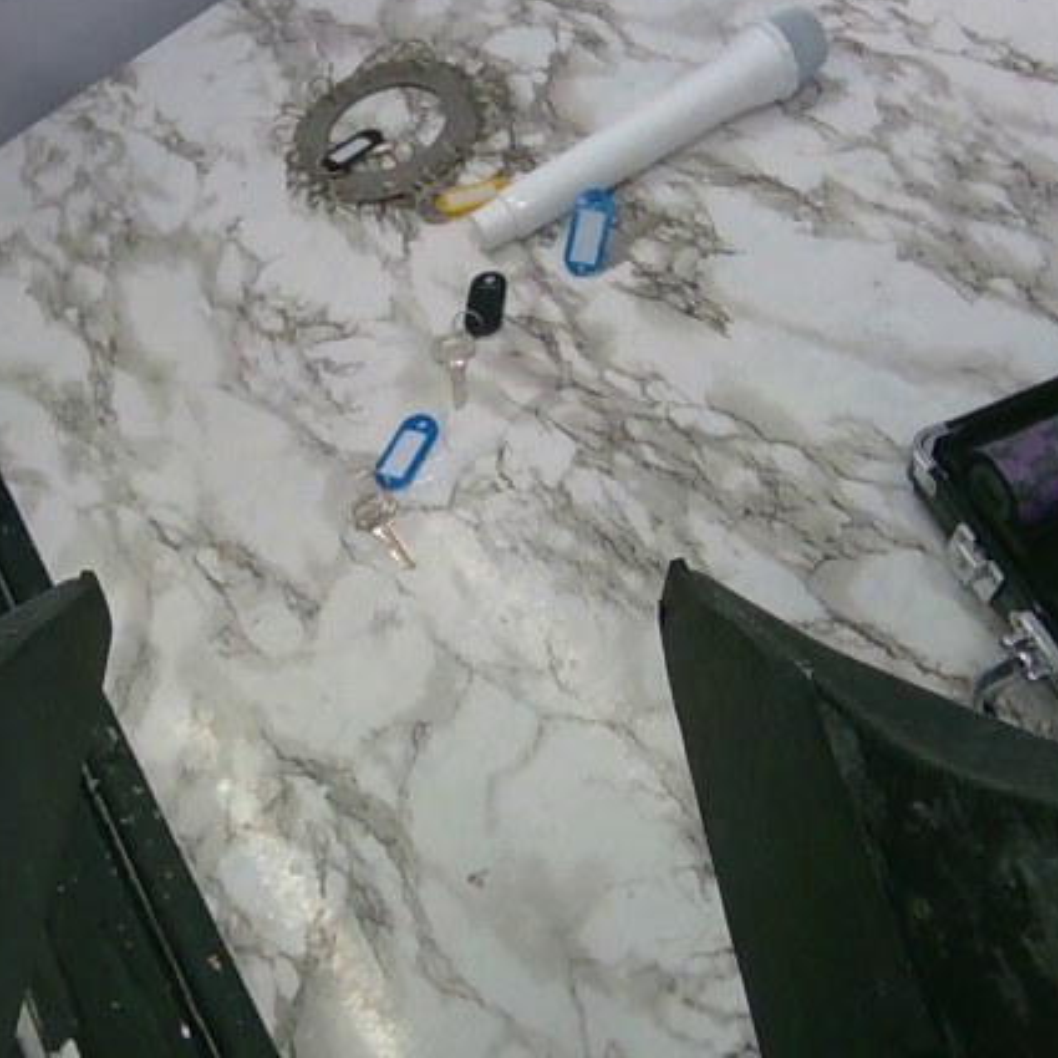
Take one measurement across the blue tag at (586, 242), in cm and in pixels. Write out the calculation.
True span ≈ 5.0 cm
Edge pixels: (578, 276), (601, 189)
Apparent span = √((601 - 578)² + (276 - 189)²) = 90 px
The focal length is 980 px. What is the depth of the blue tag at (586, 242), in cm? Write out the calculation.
Depth = focal length · true span / apparent span = 980 · 5.0 / 90 = 54.4 cm
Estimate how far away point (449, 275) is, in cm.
59.3
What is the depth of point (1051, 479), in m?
0.393
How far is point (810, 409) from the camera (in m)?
0.485
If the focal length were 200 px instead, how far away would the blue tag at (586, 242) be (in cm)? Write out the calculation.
Depth = focal length · true span / apparent span = 200 · 5.0 / 90 = 11.1 cm
